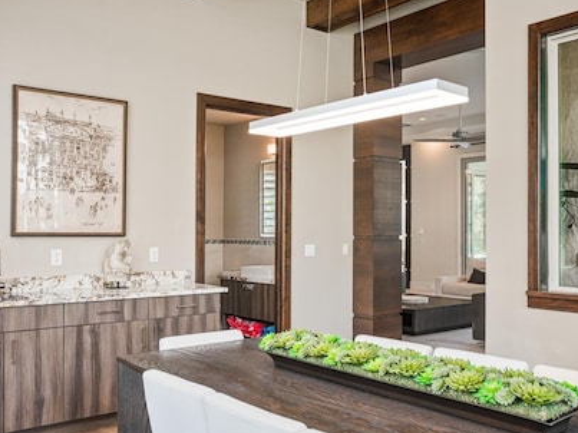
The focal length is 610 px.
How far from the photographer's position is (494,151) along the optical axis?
3.76 m

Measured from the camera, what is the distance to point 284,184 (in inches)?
201

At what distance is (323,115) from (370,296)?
9.42 feet

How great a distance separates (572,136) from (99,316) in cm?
302

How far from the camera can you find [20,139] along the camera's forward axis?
3.94 m

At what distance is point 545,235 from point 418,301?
13.7 feet

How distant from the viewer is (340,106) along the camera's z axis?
7.98ft

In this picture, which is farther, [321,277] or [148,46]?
[321,277]

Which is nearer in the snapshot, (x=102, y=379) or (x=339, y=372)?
(x=339, y=372)

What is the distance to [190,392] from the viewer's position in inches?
70.3

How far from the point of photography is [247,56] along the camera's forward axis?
4961mm

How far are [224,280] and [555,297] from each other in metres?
4.62

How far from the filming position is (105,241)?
4.24 m

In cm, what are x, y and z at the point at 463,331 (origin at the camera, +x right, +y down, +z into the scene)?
(220, 145, 746)

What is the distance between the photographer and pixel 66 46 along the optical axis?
415cm

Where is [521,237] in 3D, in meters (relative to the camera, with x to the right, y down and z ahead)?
(1.41, 0.13, 3.59)

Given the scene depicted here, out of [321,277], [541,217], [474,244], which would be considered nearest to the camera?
[541,217]

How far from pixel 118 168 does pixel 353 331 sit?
2418 millimetres

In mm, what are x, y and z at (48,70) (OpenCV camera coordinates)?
(-1522, -922, 4067)

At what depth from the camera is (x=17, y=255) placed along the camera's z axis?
3.90 metres

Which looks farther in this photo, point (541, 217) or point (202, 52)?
point (202, 52)

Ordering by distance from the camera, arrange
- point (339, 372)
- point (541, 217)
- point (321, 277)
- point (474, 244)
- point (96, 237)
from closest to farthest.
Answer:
point (339, 372) < point (541, 217) < point (96, 237) < point (321, 277) < point (474, 244)

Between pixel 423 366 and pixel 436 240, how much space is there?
9.16 metres
